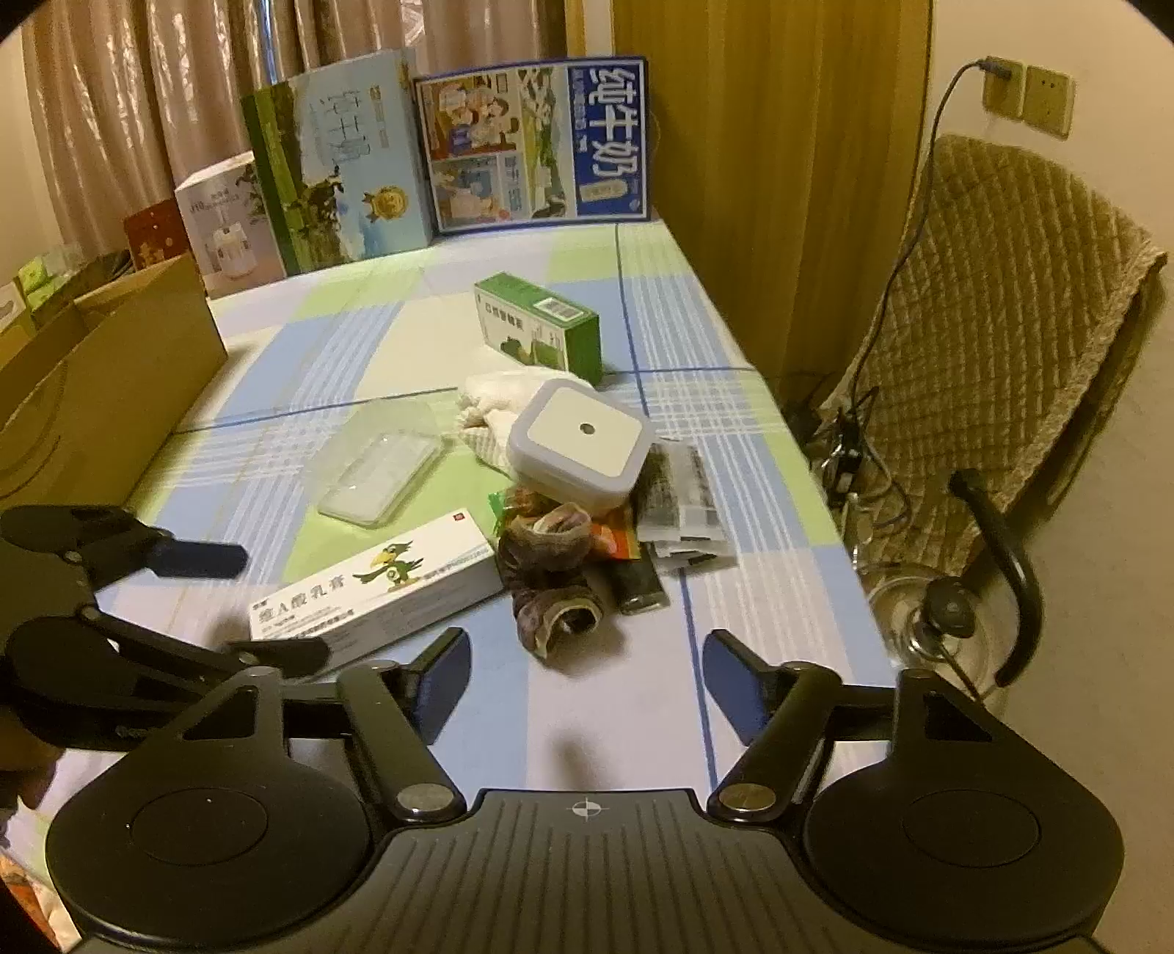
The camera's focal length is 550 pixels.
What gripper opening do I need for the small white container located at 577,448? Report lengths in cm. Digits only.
6.6
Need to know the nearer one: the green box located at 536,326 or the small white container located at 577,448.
small white container
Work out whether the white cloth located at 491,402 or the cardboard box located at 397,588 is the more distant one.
white cloth
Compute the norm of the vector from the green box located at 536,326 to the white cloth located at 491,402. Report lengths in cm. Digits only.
9.3
